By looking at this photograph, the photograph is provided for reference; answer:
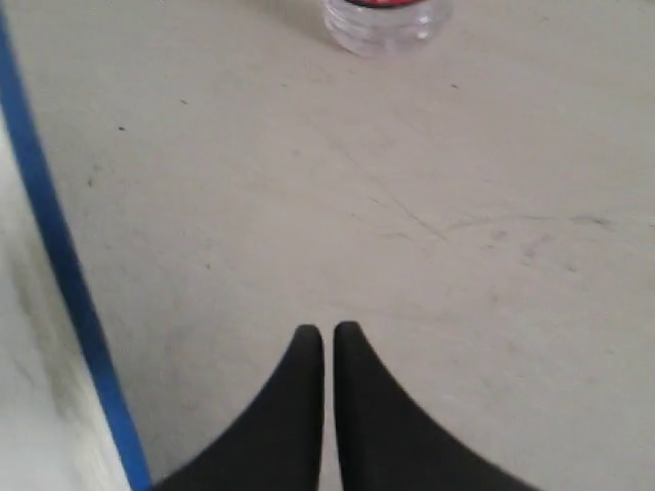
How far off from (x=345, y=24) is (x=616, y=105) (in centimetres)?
12.7

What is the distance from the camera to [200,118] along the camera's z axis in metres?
0.247

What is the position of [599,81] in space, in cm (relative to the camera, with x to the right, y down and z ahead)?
(12.1, -6.3, 22.6)

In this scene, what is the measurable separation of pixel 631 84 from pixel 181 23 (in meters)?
0.223

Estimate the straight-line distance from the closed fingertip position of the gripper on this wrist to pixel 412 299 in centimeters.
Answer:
8.6

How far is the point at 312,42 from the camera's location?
0.257m

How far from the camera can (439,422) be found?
0.590 ft

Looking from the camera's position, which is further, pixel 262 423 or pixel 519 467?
pixel 519 467

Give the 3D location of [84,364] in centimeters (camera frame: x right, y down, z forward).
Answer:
(-9.8, 5.7, 20.7)

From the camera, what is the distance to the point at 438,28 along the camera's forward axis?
9.84 inches

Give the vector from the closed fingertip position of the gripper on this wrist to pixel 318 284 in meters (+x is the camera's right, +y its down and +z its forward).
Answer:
(-0.002, -0.007, 0.086)

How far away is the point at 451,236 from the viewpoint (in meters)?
0.206

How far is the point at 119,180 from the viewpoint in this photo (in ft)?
0.785

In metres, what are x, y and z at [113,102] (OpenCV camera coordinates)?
(-0.108, -0.062, 0.258)

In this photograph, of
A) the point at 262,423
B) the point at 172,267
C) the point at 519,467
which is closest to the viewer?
the point at 262,423

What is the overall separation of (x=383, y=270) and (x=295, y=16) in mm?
147

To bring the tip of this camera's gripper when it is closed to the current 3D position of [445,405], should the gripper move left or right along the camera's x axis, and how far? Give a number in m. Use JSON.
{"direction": "right", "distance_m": 0.044}

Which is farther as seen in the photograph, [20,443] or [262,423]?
[20,443]

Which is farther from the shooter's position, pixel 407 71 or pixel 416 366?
pixel 407 71

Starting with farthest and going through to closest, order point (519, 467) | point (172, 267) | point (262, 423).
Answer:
point (172, 267)
point (519, 467)
point (262, 423)

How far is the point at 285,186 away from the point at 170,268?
0.200 feet

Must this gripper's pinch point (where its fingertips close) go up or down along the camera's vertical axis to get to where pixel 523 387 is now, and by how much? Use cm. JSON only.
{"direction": "down", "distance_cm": 2.6}

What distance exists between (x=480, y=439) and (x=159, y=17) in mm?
258

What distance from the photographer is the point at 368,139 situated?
23.0cm

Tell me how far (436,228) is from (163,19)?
0.618 feet

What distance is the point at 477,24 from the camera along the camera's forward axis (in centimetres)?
24.8

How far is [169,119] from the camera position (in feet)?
0.819
